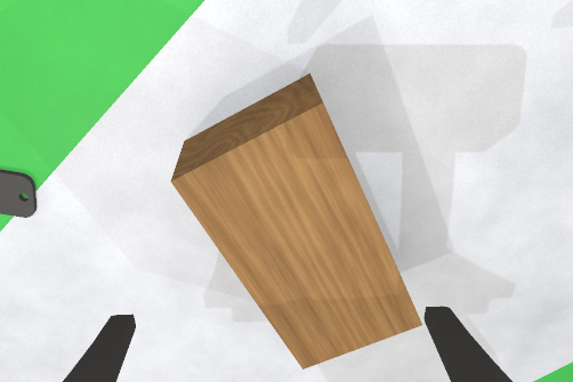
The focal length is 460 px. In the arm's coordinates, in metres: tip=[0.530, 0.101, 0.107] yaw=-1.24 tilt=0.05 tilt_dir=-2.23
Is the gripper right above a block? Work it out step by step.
Block: at (296, 225)
Going straight down, the gripper lands at: (270, 202)
Offset right in the image ≈ 0.009 m
Offset up in the image ≈ -0.010 m
Image right, in the arm's axes = (cos(yaw), sin(yaw)) = (cos(-1.24), sin(-1.24)) = (0.325, -0.946)
Image up, in the arm's axes = (-sin(yaw), cos(yaw)) = (0.946, 0.325)
Move = offset right · image right + offset up · image up = 0.009 · (0.325, -0.946) + (-0.010) · (0.946, 0.325) = (-0.007, -0.012) m
Target = tip + move = (0.530, 0.101) + (-0.007, -0.012) = (0.523, 0.089) m
Length of the move = √((-0.007)² + (-0.012)²) = 0.014 m
Lined up (within 0.02 m)? 0.014 < 0.02, so yes
